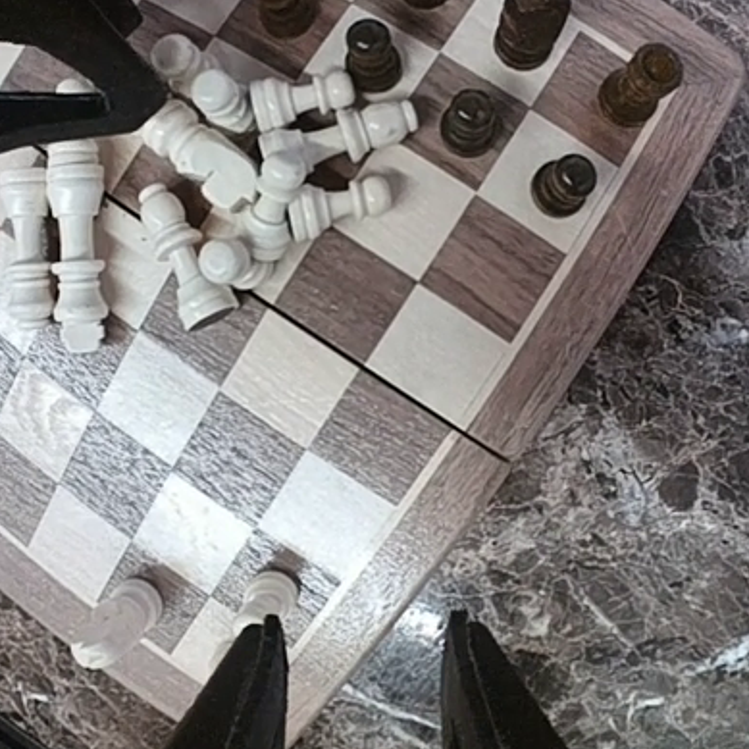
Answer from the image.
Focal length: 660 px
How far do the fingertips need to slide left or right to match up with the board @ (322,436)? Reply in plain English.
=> The lateral move that lines the hand up with the board @ (322,436) is 1.2 cm to the left.
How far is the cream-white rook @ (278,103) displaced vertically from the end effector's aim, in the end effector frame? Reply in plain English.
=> According to the wrist camera, the cream-white rook @ (278,103) sits relative to the claw's center line at 6.6 cm up.
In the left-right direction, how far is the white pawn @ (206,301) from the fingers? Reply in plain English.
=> With respect to the gripper tips, the lateral displacement of the white pawn @ (206,301) is 4.1 cm to the left.
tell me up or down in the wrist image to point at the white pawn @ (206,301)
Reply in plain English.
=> Aiming the end effector at the white pawn @ (206,301) requires, in the camera image, a move up.
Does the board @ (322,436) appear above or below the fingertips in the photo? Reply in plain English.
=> In the photo, the board @ (322,436) is above the fingertips.
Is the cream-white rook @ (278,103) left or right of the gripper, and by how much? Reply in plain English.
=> The side-to-side move that centers the gripper on the cream-white rook @ (278,103) is 2.3 cm to the left.
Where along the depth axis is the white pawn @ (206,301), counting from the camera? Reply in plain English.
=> Along the camera's viewing axis, the white pawn @ (206,301) is 17.1 cm out.
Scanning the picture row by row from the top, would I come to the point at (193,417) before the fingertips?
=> Yes.
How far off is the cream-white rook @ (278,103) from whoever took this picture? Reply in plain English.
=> Relative to the camera, the cream-white rook @ (278,103) sits at a depth of 17.0 cm.
